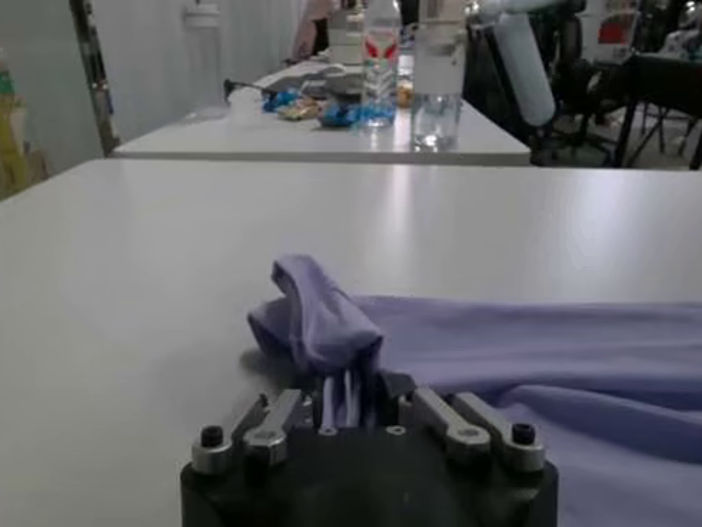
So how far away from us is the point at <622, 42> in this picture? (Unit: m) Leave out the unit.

4.65

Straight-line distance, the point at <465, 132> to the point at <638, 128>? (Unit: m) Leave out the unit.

4.08

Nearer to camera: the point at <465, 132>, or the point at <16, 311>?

point at <16, 311>

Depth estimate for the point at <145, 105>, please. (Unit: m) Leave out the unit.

2.19

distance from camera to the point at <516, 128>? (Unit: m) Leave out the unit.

2.29

